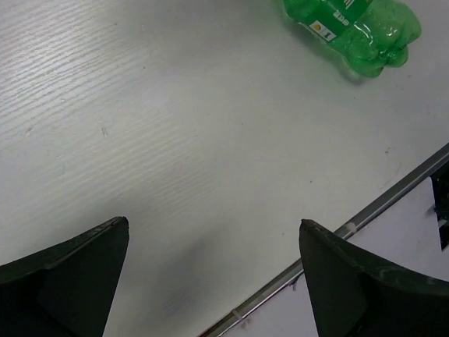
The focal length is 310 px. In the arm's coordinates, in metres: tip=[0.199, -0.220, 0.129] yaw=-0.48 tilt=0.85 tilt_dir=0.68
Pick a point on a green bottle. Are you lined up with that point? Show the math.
Green bottle: at (372, 31)
Where the gripper would land, going straight down: (159, 194)
Offset right in the image ≈ 0.166 m
Offset up in the image ≈ 0.135 m
Image right, in the arm's axes = (cos(yaw), sin(yaw)) = (cos(-0.48), sin(-0.48)) = (0.887, -0.462)
Image up, in the arm's axes = (-sin(yaw), cos(yaw)) = (0.462, 0.887)
Move = offset right × image right + offset up × image up = 0.166 × (0.887, -0.462) + 0.135 × (0.462, 0.887) = (0.210, 0.043) m
Target = tip + move = (0.199, -0.220) + (0.210, 0.043) = (0.409, -0.177) m
Length of the move = √(0.210² + 0.043²) = 0.214 m
Lined up (within 0.02 m)? 0.214 ≥ 0.02, so no
